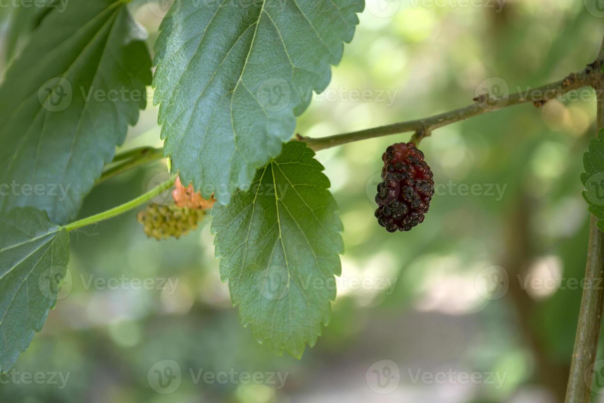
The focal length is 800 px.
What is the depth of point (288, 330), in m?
0.203
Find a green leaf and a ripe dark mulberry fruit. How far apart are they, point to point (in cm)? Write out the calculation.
Green leaf: pixel (282, 250), depth ≈ 20.5 cm
Ripe dark mulberry fruit: pixel (403, 188), depth ≈ 20.4 cm
Difference in the image plane ≈ 3.4 cm
Depth difference = 20.5 − 20.4 = 0.1 cm
Straight-line distance = √(difference in the image plane² + depth difference²) = √(3.4² + 0.1²) = 3.4 cm
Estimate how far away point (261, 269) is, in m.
0.203
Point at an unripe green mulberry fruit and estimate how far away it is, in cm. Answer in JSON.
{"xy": [169, 221], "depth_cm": 24.7}
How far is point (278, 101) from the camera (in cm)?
17.6
